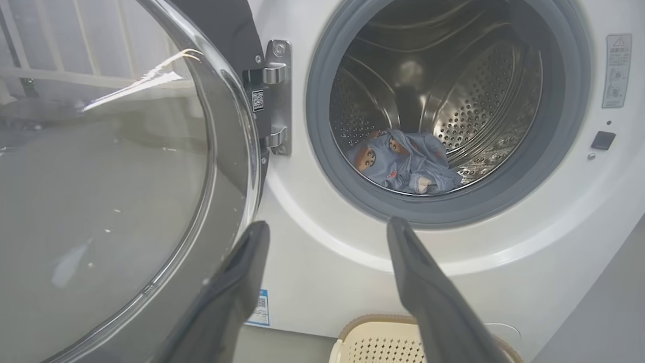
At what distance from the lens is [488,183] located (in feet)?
1.39

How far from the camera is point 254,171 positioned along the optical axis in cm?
22.6

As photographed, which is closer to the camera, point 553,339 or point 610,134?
point 610,134

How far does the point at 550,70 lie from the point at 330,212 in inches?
12.84

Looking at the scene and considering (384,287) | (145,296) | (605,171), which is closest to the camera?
(145,296)

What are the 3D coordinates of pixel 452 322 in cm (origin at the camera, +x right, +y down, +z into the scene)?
(2.8, 3.0, 6.3)

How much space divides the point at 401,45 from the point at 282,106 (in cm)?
38.0

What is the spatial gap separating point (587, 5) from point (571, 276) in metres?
0.36

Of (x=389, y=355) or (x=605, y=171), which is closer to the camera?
(x=605, y=171)

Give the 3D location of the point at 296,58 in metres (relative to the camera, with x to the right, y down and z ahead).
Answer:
(-0.029, -0.139, 0.335)

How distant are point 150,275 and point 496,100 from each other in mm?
703

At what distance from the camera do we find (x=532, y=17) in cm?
28.7

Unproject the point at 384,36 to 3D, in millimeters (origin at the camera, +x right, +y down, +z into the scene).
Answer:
(128, -295, 593)

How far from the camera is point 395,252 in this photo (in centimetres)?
8.7

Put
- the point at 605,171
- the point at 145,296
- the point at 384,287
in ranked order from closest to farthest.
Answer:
1. the point at 145,296
2. the point at 605,171
3. the point at 384,287

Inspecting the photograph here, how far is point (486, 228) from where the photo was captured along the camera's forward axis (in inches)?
16.30

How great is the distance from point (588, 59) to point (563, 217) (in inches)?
8.13

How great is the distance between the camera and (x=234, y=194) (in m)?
0.25

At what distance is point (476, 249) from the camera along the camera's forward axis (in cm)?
43.2

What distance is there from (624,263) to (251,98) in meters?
1.13

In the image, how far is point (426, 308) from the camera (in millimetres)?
70

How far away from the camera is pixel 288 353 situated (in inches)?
22.17
